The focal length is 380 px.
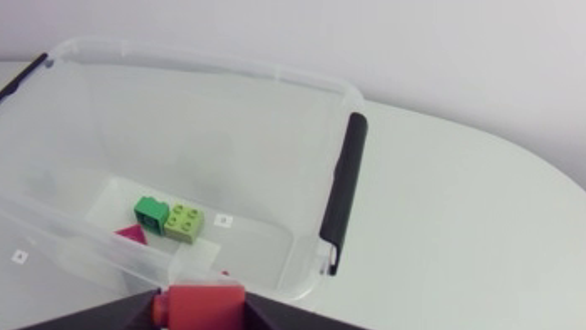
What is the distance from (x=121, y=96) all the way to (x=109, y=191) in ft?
0.427

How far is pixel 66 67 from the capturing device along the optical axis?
306mm

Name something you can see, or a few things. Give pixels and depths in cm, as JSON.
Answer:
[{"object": "container", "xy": [201, 67], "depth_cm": 30.4}]

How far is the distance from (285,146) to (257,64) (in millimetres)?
75

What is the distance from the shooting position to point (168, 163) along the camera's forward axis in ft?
1.256

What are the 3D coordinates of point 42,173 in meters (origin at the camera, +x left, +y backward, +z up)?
(0.233, -0.303, -0.004)

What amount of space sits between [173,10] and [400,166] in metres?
0.394

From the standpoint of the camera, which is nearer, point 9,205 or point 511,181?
point 9,205

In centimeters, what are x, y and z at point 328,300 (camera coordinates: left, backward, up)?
(-3.9, -35.3, -12.9)

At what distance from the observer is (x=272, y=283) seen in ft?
1.170

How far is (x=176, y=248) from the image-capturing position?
1.203 ft

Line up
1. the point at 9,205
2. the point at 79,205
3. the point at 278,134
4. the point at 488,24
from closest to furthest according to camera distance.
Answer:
the point at 9,205
the point at 278,134
the point at 79,205
the point at 488,24

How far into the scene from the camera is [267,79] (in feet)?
0.972

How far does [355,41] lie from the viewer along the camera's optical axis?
52.9 centimetres

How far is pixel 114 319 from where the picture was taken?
0.064 metres

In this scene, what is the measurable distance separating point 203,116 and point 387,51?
1.058 ft

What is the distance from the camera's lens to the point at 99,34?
55.6 cm
